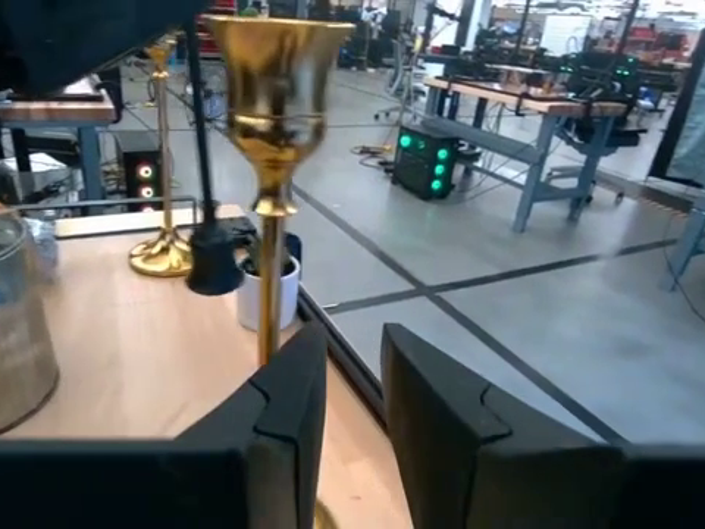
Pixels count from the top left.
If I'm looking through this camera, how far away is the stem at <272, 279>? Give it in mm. approximately 130mm
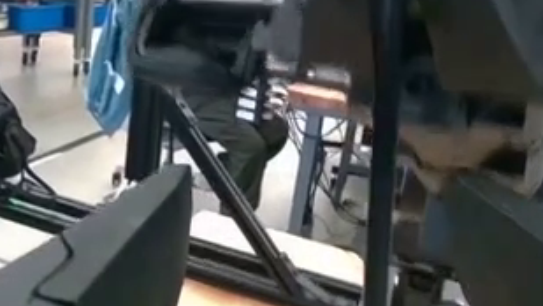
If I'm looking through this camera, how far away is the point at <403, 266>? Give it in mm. approximately 657mm
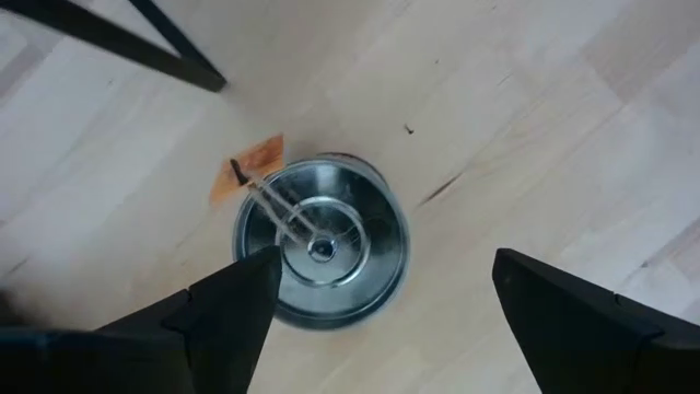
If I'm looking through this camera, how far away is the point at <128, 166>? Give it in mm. approximately 240mm
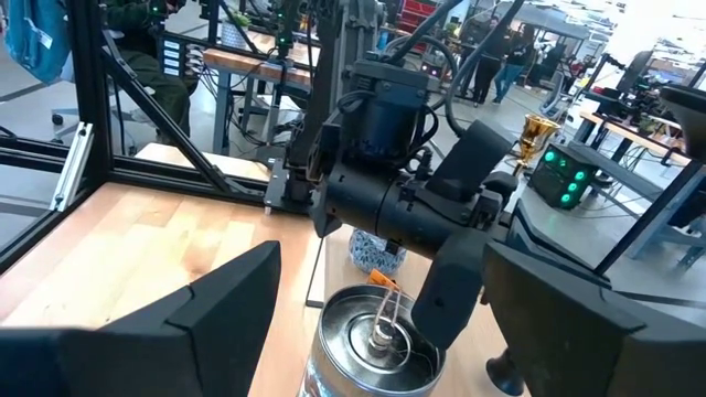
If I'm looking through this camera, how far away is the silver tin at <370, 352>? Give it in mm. approximately 188mm
